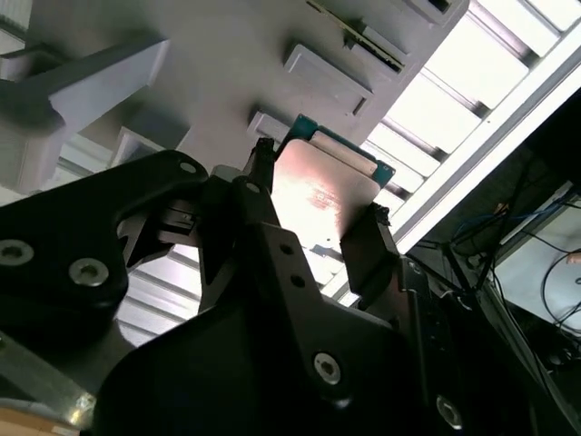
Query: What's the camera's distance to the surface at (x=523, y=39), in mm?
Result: 220 millimeters from the camera.
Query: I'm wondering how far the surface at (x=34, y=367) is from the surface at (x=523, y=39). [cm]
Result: Approximately 28.1 centimeters.
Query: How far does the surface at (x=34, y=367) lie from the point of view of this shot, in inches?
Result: The camera is 2.2 inches from the surface at (x=34, y=367).
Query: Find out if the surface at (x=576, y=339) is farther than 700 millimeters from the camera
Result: yes
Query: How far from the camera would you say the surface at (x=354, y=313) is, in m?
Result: Looks like 0.087 meters.
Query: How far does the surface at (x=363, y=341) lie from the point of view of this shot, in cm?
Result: The camera is 7.9 centimeters from the surface at (x=363, y=341).
